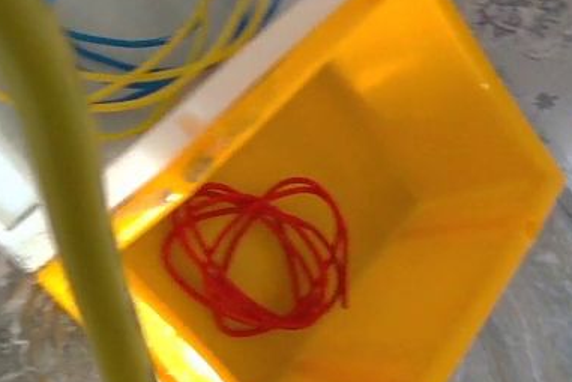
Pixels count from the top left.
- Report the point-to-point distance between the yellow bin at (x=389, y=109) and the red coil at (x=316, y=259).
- 8.1 cm
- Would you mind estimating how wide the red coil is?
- 8.0 cm
